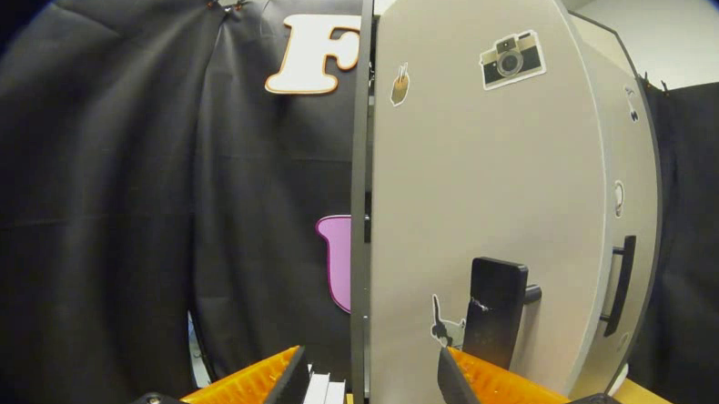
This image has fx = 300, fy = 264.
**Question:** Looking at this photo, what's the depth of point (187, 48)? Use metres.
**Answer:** approximately 0.514 m

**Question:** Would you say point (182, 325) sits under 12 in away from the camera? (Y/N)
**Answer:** N

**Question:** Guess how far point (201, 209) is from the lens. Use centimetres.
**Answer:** approximately 60.6 cm

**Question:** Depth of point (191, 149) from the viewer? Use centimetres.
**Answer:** approximately 58.5 cm

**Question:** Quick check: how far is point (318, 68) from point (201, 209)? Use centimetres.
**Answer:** approximately 47.0 cm

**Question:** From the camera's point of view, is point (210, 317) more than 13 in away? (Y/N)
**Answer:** Y

